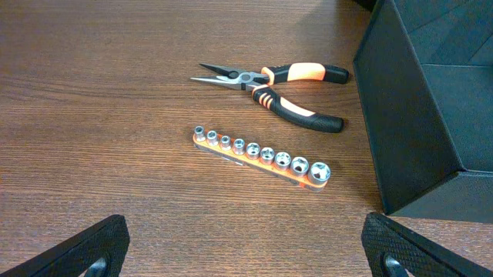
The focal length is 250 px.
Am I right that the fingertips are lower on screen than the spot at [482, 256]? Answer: No.
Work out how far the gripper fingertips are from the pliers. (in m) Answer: That's about 0.193 meters.
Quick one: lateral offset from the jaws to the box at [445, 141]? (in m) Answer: For the box: 0.106 meters right.
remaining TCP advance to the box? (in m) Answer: Roughly 0.047 meters.
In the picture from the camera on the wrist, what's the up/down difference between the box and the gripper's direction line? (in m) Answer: You need 0.013 meters up.
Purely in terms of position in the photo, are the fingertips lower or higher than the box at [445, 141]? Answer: The fingertips are lower in the photo.
